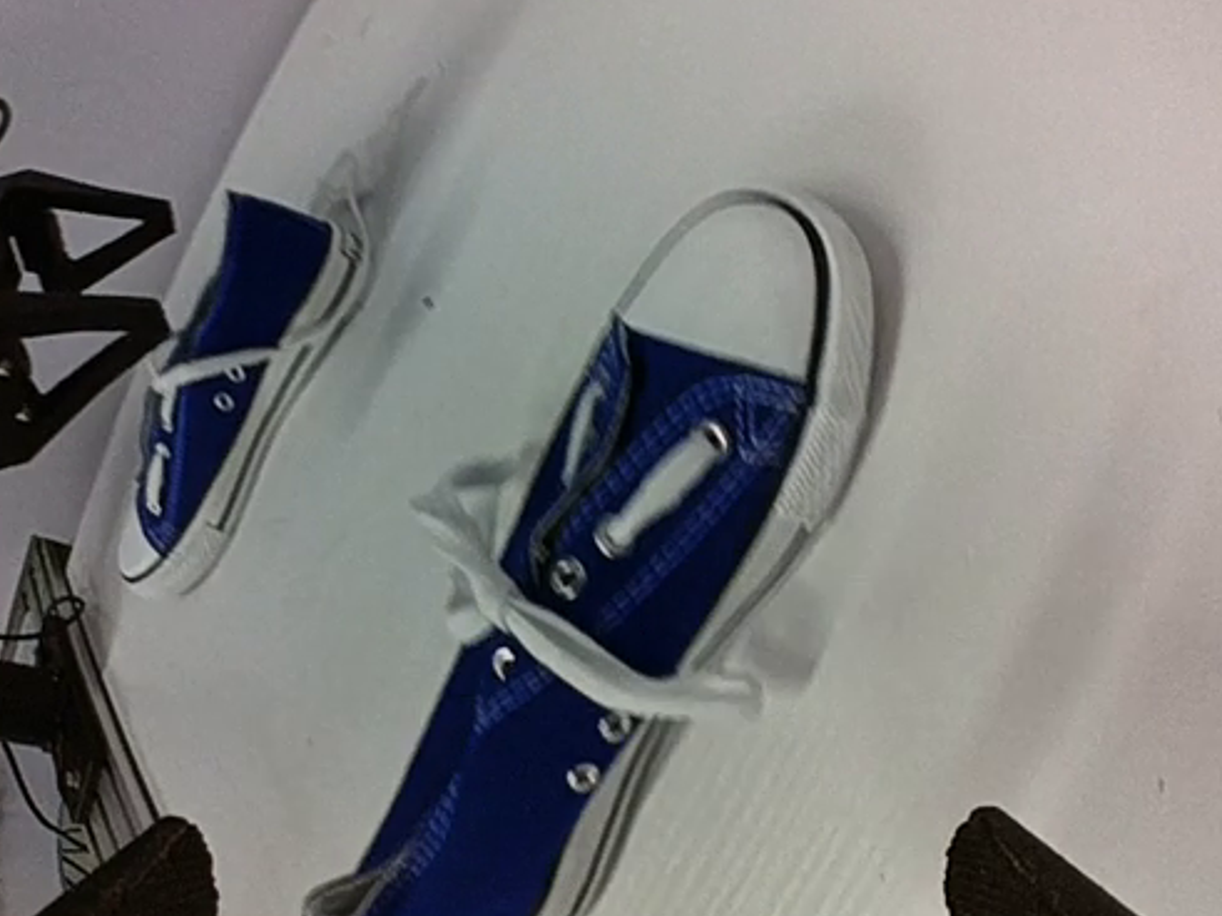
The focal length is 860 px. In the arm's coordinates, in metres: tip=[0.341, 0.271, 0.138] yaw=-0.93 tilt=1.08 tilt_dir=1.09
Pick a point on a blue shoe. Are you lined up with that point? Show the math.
Blue shoe: pixel (287, 287)
Where the gripper would land if lowered straight down: (928, 822)
Gap right in the picture ≈ -0.260 m
Gap up in the picture ≈ 0.253 m
Picture right, in the arm's axes = (cos(yaw), sin(yaw)) = (cos(-0.93), sin(-0.93)) = (0.598, -0.802)
Picture up, in the arm's axes = (-sin(yaw), cos(yaw)) = (0.802, 0.598)
Move = gap right × picture right + gap up × picture up = -0.260 × (0.598, -0.802) + 0.253 × (0.802, 0.598) = (0.047, 0.360) m
New position = tip + move = (0.341, 0.271) + (0.047, 0.360) = (0.388, 0.631) m
Distance to move = √(0.047² + 0.360²) = 0.363 m
Lined up (within 0.02 m)? 0.363 ≥ 0.02, so no
